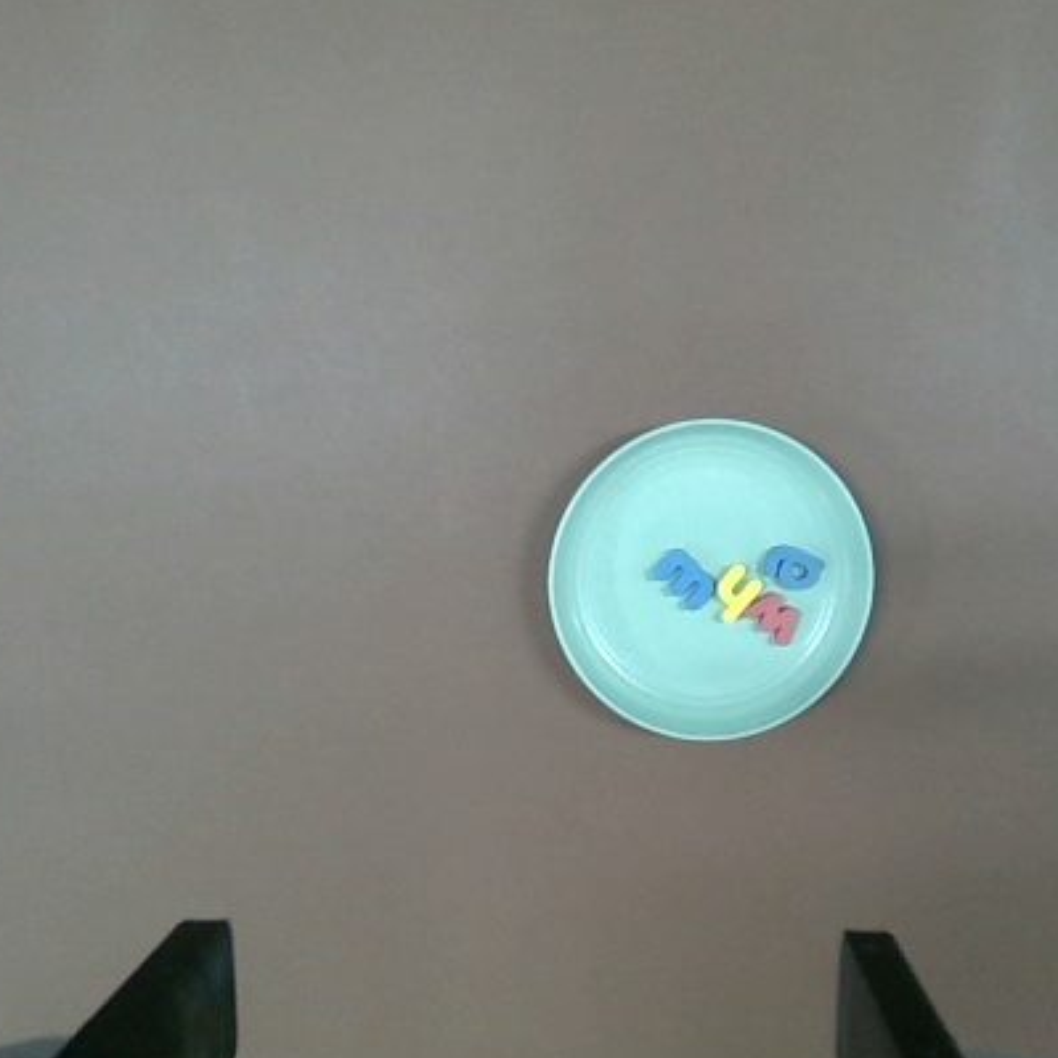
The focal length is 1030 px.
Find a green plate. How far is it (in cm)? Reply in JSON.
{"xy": [677, 677], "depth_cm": 66.2}
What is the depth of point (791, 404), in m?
0.641
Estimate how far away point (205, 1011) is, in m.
0.139
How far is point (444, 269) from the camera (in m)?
0.623
